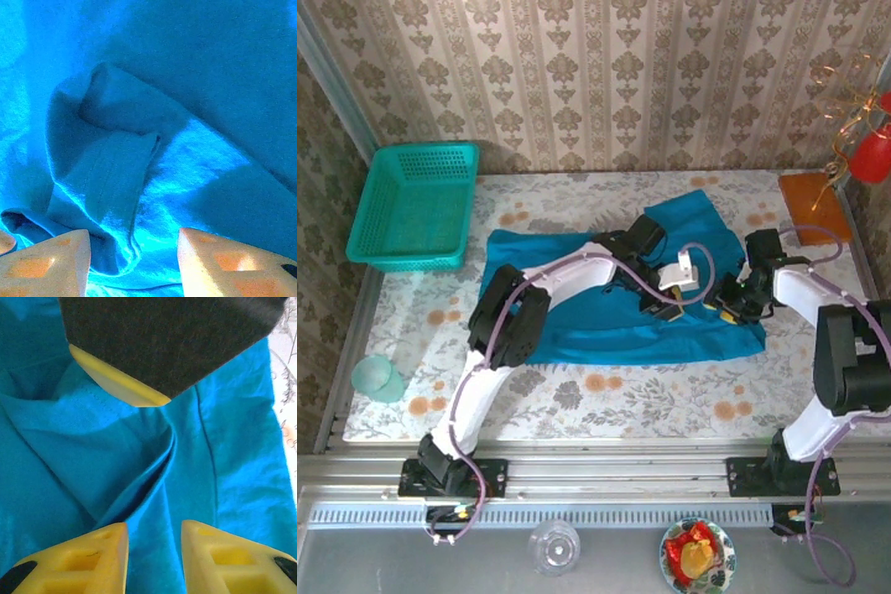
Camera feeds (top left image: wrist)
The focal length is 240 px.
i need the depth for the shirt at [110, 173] 9 cm
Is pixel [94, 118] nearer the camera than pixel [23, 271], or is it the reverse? pixel [23, 271]
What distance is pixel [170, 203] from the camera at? 11 cm
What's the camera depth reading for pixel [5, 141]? 15 cm
